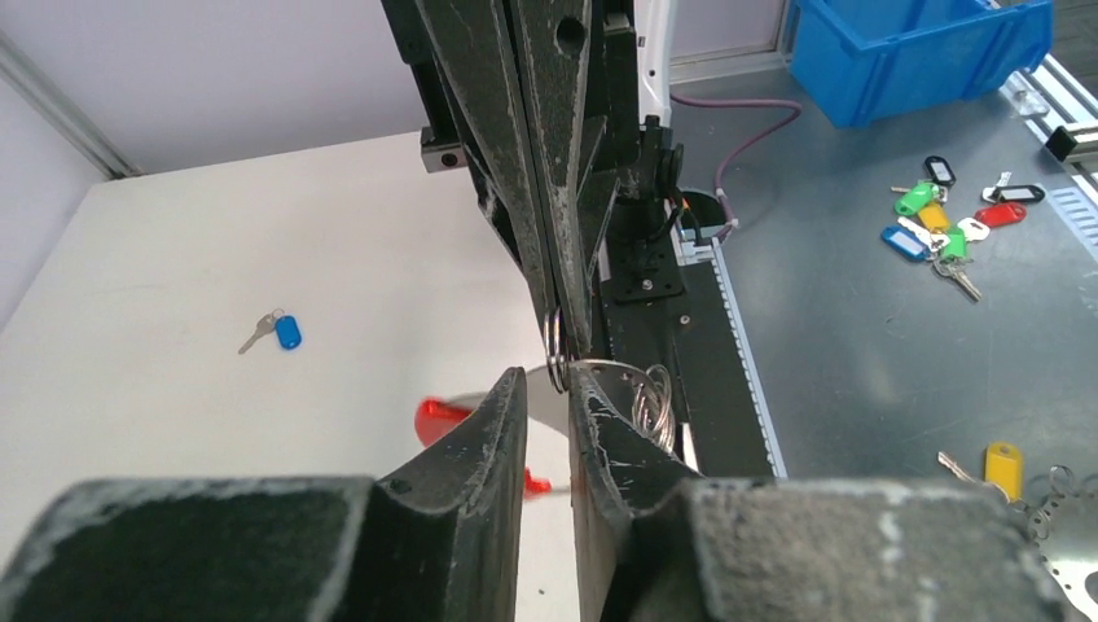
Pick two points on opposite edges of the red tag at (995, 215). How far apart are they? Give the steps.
Physical size ~ 4.9 cm
Edges: (978, 220), (1025, 209)
Apparent size = sqrt((1025 - 978)**2 + (220 - 209)**2) = 48 px
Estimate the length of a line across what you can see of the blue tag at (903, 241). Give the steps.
Physical size ~ 4.9 cm
Edges: (885, 228), (927, 258)
Apparent size = sqrt((927 - 885)**2 + (258 - 228)**2) = 52 px
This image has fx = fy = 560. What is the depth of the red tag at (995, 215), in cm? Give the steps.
Depth = focal length * physical size / apparent size = 560 * 4.9 / 48 = 57.2 cm
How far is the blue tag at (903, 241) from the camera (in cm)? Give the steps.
Depth = focal length * physical size / apparent size = 560 * 4.9 / 52 = 52.8 cm
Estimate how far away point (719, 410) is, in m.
0.490
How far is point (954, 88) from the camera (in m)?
0.643
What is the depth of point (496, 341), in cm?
57.0
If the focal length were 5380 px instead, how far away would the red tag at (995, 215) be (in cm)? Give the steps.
Depth = focal length * physical size / apparent size = 5380 * 4.9 / 48 = 549.2 cm
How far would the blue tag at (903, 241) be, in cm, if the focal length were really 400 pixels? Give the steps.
Depth = focal length * physical size / apparent size = 400 * 4.9 / 52 = 37.7 cm
